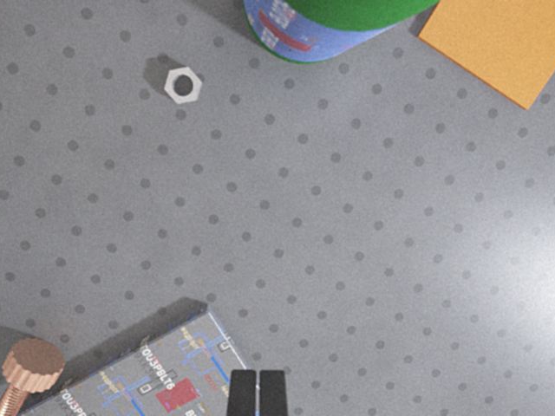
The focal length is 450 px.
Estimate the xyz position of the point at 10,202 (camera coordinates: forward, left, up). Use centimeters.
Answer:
(23.3, 14.2, 0.3)

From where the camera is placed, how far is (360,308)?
26.4cm

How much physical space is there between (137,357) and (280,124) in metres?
0.15

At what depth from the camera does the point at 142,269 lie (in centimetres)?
24.8

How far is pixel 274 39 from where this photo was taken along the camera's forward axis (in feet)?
0.61

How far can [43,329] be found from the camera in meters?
0.25

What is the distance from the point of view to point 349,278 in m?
0.26

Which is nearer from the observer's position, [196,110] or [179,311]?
[196,110]

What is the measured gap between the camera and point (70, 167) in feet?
0.76

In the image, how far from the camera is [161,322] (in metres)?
0.26

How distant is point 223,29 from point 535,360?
26.9cm

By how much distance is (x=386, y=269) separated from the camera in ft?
0.85

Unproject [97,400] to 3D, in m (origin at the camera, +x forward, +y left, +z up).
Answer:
(0.252, 0.103, -0.110)

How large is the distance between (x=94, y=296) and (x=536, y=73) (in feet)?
0.88

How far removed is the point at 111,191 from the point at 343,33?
15.7cm

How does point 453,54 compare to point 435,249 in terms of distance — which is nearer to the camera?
point 453,54
